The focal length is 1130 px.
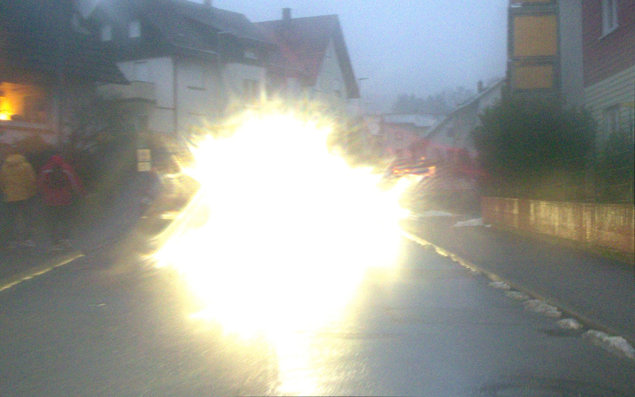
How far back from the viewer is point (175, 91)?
2462 inches

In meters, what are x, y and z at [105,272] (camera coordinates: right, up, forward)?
(-3.10, -1.14, 16.69)

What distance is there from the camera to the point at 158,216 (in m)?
27.4

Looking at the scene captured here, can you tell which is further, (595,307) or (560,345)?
(595,307)

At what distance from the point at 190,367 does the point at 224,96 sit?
5709 cm

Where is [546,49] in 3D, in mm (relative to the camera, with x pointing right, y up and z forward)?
(7464, 4659, 36536)

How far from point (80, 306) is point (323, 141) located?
207 ft

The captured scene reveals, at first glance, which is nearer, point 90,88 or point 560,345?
point 560,345

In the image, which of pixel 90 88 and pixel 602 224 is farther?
pixel 90 88

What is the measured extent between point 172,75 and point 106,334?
53.3 meters

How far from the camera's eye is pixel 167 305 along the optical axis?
41.4 feet

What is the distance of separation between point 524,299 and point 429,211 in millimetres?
23178

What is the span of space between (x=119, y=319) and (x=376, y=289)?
4.44 m

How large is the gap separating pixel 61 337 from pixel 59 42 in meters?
24.4

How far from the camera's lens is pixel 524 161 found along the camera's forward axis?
2565 centimetres

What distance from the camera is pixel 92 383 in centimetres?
807

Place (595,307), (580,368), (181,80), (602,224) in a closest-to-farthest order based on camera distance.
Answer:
1. (580,368)
2. (595,307)
3. (602,224)
4. (181,80)

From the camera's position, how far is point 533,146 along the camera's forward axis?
952 inches

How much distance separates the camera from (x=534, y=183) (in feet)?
79.7

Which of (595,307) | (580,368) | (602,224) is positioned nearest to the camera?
(580,368)

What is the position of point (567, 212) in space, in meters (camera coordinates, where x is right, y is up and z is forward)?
(4.75, -0.34, 21.37)

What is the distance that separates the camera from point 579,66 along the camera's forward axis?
118 feet

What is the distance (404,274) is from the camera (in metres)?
16.9
